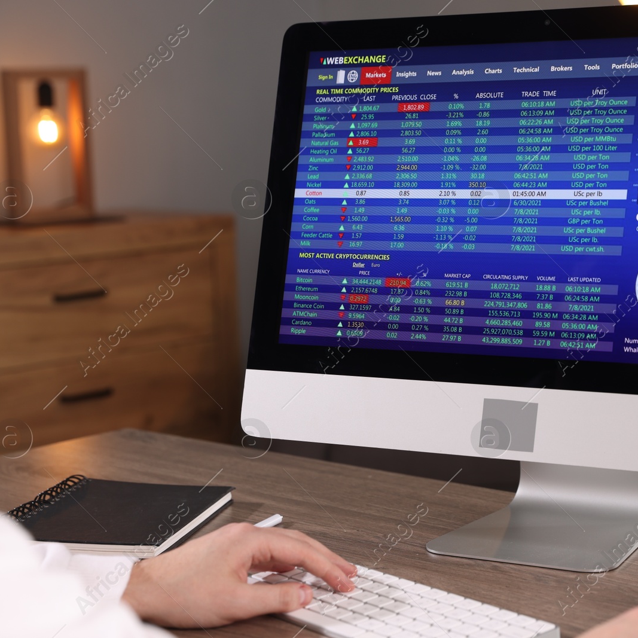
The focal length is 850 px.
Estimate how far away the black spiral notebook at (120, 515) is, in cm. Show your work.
Edges: (11, 509), (201, 525)
Real span ≈ 23.0 cm
Apparent span = √((201 - 11)² + (525 - 509)²) = 191 px
Depth = focal length · real span / apparent span = 850 · 23.0 / 191 = 102.4 cm
